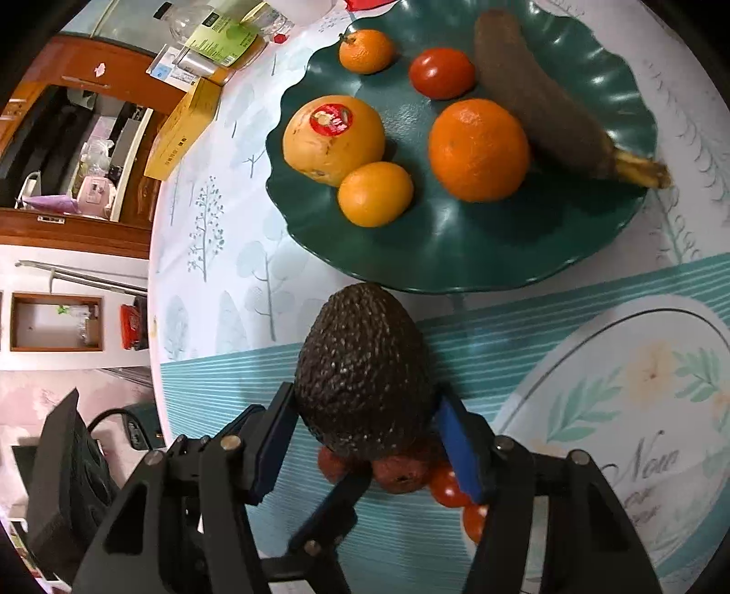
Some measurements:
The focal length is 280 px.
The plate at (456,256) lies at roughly 11 centimetres from the camera.
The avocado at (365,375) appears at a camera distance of 9 centimetres.
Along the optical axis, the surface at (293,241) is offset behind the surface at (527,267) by 9 centimetres.
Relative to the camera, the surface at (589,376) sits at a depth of 9 centimetres.
